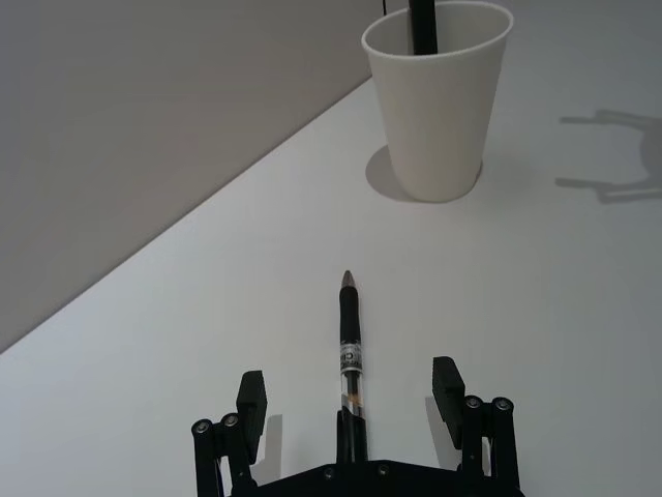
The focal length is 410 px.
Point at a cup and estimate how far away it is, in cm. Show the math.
Position in the image: (437, 104)
Edges: (374, 84), (491, 110)
Size in pixels = √((491 - 374)² + (110 - 84)²) = 120 px
Actual size ≈ 7.5 cm
Distance from the camera = focal length · actual size / size in pixels = 410 · 7.5 / 120 = 25.6 cm
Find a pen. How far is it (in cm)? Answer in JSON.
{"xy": [351, 335], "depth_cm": 21.5}
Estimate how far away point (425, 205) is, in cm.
30.6
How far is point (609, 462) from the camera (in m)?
0.173
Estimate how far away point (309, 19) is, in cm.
37.9
